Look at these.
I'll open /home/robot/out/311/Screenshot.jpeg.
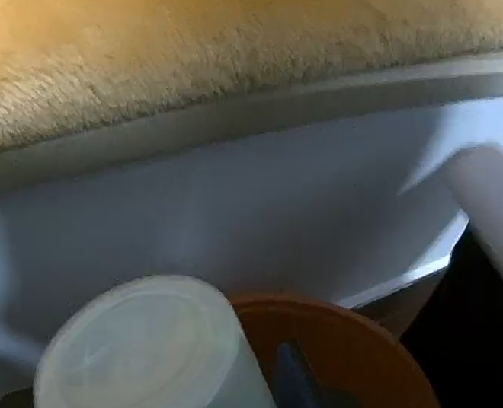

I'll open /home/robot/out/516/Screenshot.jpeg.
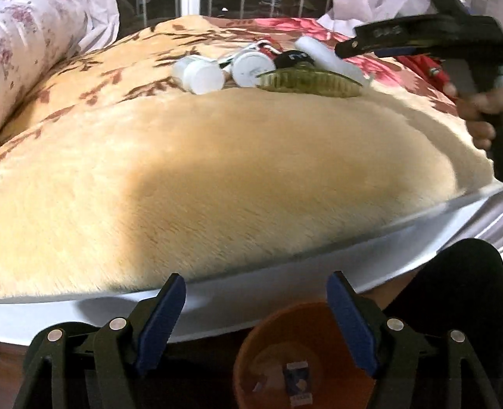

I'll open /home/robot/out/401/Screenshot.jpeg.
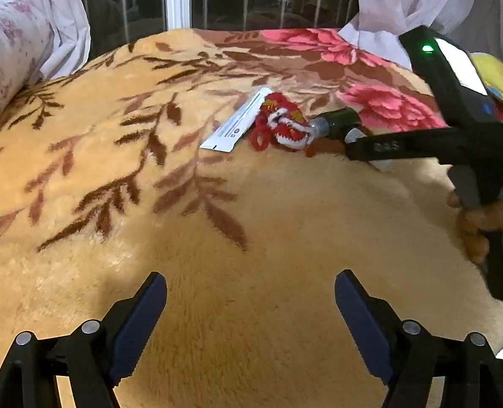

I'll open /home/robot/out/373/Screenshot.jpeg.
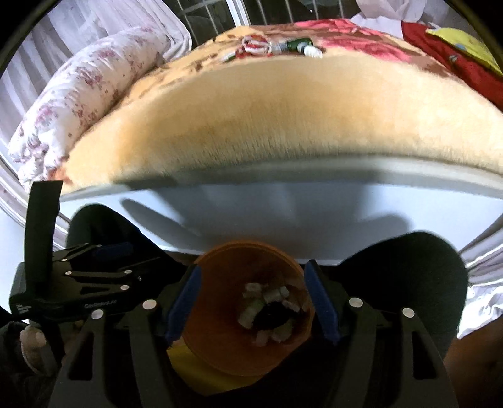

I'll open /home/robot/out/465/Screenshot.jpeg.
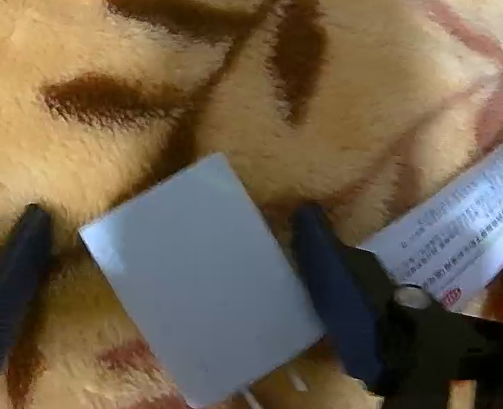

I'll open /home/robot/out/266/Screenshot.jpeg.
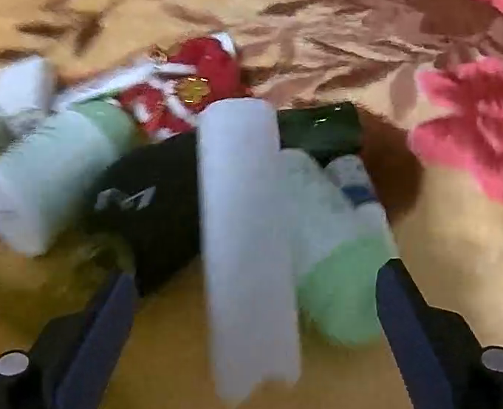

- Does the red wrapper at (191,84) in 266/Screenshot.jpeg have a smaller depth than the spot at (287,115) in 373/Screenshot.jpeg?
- no
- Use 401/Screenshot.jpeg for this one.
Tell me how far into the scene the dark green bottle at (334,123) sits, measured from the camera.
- about 273mm
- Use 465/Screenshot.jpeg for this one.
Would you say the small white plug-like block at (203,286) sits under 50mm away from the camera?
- no
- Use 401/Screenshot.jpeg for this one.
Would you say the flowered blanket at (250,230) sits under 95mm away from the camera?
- no
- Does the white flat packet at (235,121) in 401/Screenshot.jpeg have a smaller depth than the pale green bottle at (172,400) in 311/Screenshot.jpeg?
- no
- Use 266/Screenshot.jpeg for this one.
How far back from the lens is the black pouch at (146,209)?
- about 169mm
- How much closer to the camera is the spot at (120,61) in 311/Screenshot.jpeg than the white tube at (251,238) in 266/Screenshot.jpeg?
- 26mm
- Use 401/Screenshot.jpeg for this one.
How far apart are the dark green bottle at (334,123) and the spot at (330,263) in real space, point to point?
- about 184mm
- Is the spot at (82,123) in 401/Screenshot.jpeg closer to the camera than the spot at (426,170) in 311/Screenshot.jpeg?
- yes
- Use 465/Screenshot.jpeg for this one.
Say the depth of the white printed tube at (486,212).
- about 117mm
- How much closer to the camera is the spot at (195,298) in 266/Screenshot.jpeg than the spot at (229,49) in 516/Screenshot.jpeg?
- 172mm
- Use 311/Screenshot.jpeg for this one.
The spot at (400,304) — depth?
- about 573mm
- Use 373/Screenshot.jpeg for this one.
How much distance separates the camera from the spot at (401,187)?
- about 169mm
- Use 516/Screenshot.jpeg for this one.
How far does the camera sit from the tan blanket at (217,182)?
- about 133mm
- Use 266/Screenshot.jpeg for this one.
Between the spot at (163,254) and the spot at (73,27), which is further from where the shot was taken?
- the spot at (73,27)
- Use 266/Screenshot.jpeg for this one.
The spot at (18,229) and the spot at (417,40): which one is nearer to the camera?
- the spot at (18,229)
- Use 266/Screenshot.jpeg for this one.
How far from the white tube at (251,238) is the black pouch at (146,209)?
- about 42mm
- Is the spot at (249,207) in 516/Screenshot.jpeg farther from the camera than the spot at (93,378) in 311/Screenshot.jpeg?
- yes
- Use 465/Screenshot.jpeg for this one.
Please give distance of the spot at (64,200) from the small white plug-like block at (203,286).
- about 43mm
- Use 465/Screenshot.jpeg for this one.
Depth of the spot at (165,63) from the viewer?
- about 118mm
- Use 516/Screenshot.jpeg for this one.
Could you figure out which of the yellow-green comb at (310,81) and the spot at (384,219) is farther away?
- the yellow-green comb at (310,81)
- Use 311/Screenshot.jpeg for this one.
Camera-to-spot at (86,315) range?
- about 87mm
